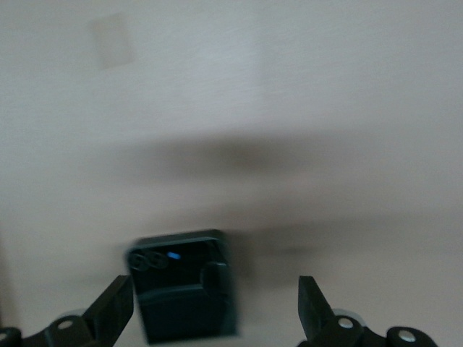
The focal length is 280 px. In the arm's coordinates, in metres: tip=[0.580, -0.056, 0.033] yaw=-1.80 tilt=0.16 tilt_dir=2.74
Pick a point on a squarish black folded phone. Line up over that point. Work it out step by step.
Squarish black folded phone: pixel (184, 288)
Spot straight below the gripper: (218, 264)
Offset right in the image: about -0.024 m
Offset up in the image: about -0.017 m
Image right, in the arm's axes = (cos(yaw), sin(yaw)) = (cos(-1.80), sin(-1.80)) = (-0.227, -0.974)
Image up, in the arm's axes = (-sin(yaw), cos(yaw)) = (0.974, -0.227)
Move = offset right * image right + offset up * image up = -0.024 * (-0.227, -0.974) + (-0.017) * (0.974, -0.227) = (-0.011, 0.027) m
Goal = tip + move = (0.580, -0.056) + (-0.011, 0.027) = (0.569, -0.029) m
Length of the move = sqrt((-0.011)^2 + 0.027^2) = 0.029 m
Lined up before moving (within 0.02 m)? 0.029 >= 0.02, so no
